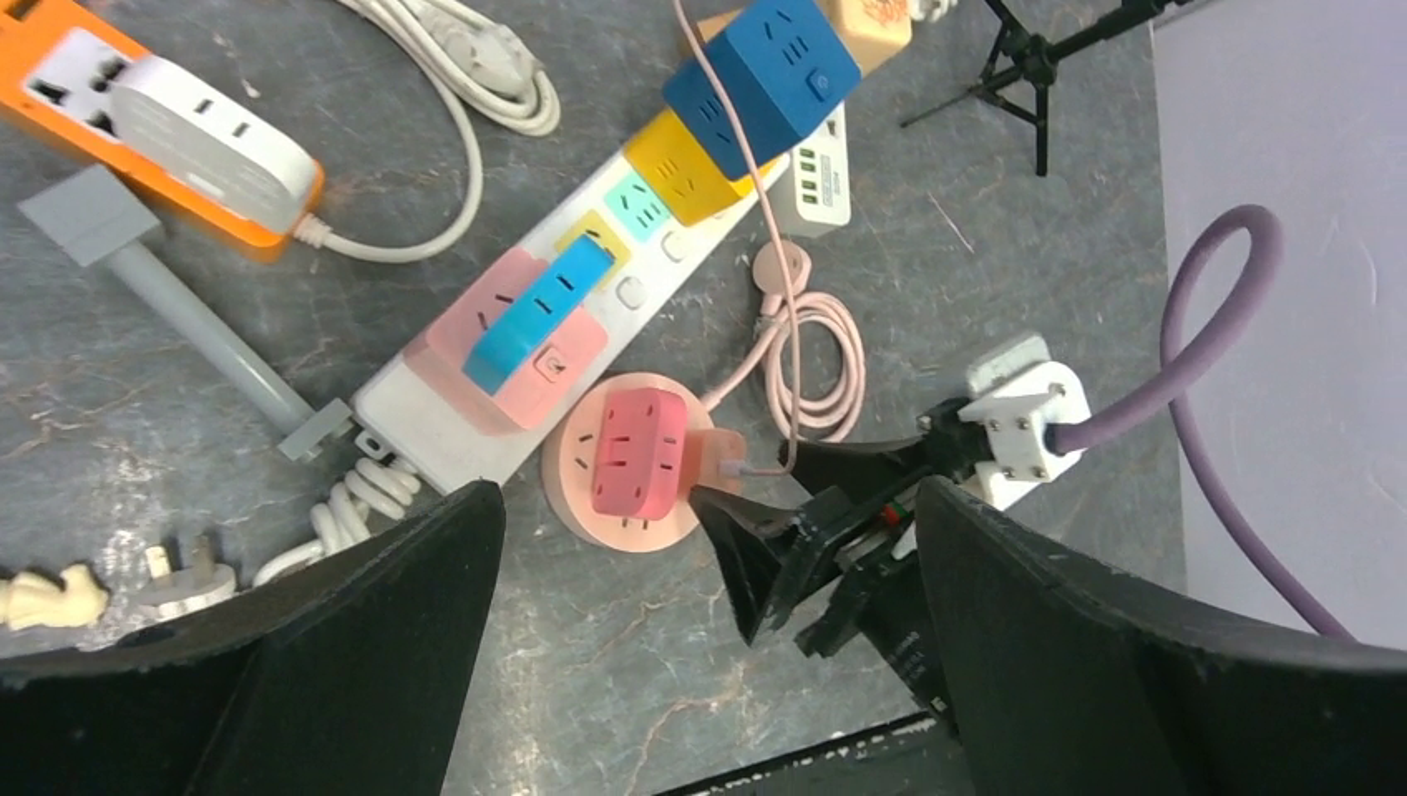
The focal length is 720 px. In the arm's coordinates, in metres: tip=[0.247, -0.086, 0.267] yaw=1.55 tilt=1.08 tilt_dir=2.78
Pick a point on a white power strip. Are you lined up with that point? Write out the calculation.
White power strip: pixel (457, 455)
Going straight down, the gripper lands at: (440, 479)
Offset right in the picture ≈ 0.001 m
Offset up in the picture ≈ 0.012 m
Picture right, in the arm's axes = (cos(yaw), sin(yaw)) = (cos(1.55), sin(1.55)) = (0.021, 1.000)
Picture up, in the arm's axes = (-sin(yaw), cos(yaw)) = (-1.000, 0.021)
Move = offset right · picture right + offset up · picture up = 0.001 · (0.021, 1.000) + 0.012 · (-1.000, 0.021) = (-0.012, 0.001) m
Goal = tip + move = (0.247, -0.086) + (-0.012, 0.001) = (0.235, -0.085) m
Distance to move = √((-0.012)² + 0.001²) = 0.012 m
Lined up (within 0.02 m)? 0.012 < 0.02, so yes
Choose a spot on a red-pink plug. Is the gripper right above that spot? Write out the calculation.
Red-pink plug: pixel (647, 413)
Going straight down, the gripper lands at: (440, 479)
Offset right in the picture ≈ 0.081 m
Offset up in the picture ≈ 0.032 m
Picture right, in the arm's axes = (cos(yaw), sin(yaw)) = (cos(1.55), sin(1.55)) = (0.021, 1.000)
Picture up, in the arm's axes = (-sin(yaw), cos(yaw)) = (-1.000, 0.021)
Move = offset right · picture right + offset up · picture up = 0.081 · (0.021, 1.000) + 0.032 · (-1.000, 0.021) = (-0.030, 0.082) m
Goal = tip + move = (0.247, -0.086) + (-0.030, 0.082) = (0.217, -0.004) m
Distance to move = √((-0.030)² + 0.082²) = 0.087 m
Lined up (within 0.02 m)? 0.087 ≥ 0.02, so no
